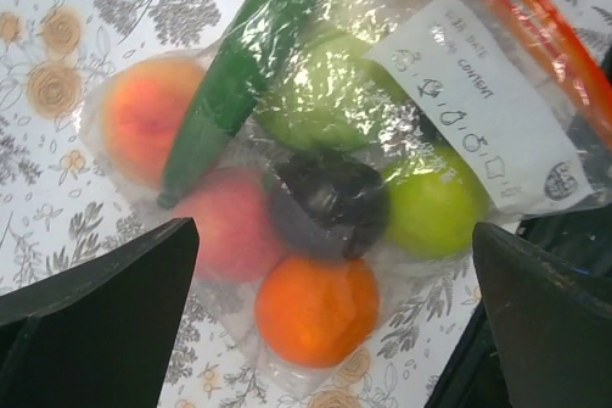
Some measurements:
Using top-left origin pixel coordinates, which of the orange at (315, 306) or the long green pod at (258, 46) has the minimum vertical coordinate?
the long green pod

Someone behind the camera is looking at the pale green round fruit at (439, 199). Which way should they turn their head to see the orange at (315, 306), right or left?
left

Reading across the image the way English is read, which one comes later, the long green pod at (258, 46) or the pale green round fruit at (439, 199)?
the pale green round fruit

